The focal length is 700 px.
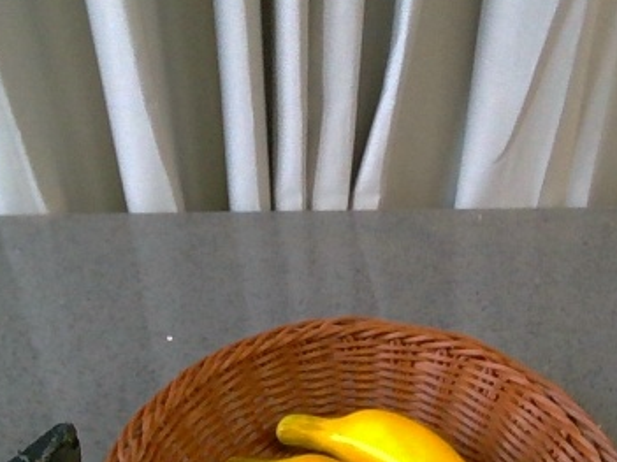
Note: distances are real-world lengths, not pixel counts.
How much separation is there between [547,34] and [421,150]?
0.501 feet

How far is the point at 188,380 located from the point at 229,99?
328 millimetres

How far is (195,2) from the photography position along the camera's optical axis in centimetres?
61.6

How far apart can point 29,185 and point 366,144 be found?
323 millimetres

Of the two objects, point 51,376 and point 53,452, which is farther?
point 51,376

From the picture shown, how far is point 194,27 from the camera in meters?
0.628

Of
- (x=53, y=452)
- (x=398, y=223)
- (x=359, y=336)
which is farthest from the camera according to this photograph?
(x=398, y=223)

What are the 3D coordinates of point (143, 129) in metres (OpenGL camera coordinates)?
(-0.149, 0.091, -0.644)

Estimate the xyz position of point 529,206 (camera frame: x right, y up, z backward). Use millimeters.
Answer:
(211, 23, -671)

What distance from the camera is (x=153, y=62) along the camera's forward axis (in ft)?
2.039

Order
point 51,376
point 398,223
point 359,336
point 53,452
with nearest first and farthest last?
point 53,452 < point 359,336 < point 51,376 < point 398,223

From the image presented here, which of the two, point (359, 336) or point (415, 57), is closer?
point (359, 336)

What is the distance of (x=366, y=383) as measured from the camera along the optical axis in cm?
39.8

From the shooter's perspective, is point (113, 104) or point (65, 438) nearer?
point (65, 438)

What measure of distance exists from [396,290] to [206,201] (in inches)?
9.88

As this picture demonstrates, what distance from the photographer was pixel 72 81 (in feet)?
2.181

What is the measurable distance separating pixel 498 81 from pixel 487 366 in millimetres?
298

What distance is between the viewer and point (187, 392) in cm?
36.0

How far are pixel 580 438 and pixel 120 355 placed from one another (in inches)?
12.32

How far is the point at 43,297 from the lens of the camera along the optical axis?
0.558 metres

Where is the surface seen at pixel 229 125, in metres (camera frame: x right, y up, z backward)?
(-0.072, 0.095, -0.648)

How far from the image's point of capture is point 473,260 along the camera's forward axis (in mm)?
593

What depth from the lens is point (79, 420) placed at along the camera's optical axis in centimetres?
43.3
